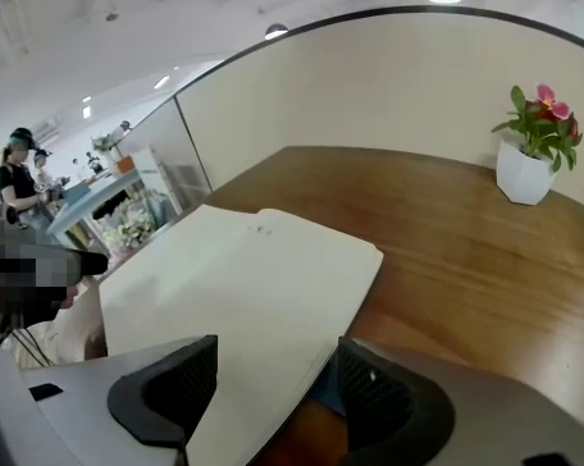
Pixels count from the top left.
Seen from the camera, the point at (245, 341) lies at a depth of 11.4cm.
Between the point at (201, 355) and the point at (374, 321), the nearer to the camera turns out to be the point at (201, 355).
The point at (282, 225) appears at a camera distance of 20.1cm.
